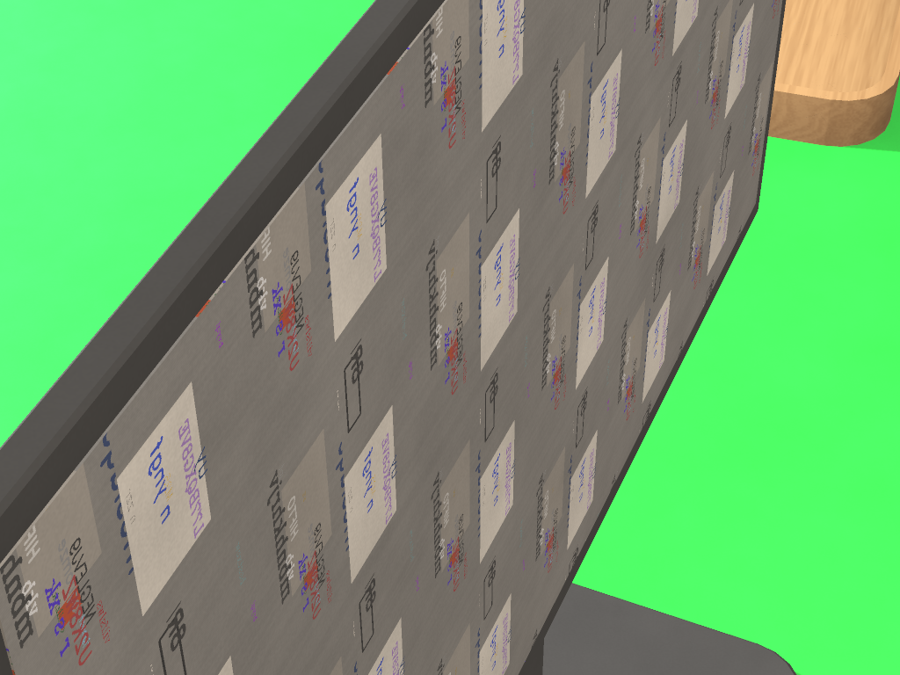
**What's the camera's distance to the point at [253, 637]? (in millimeters) Digits only.**
391

**How far away does the point at [385, 665] sit from the point where this was shot? (in millimeters) Digits only.**
486

**Is it more than 2000mm from the camera to the point at [22, 228]? Reply YES or NO.**
NO

**What is the Euclidean distance between the point at [22, 228] and the point at [875, 45]? (in millimeters) Digits only.**
503

**Find the depth of the point at [875, 45]. (in millimeters) Digits only.**
1111

**Who's farther from the camera here, the point at [46, 380] or the point at [619, 131]?**
point at [46, 380]

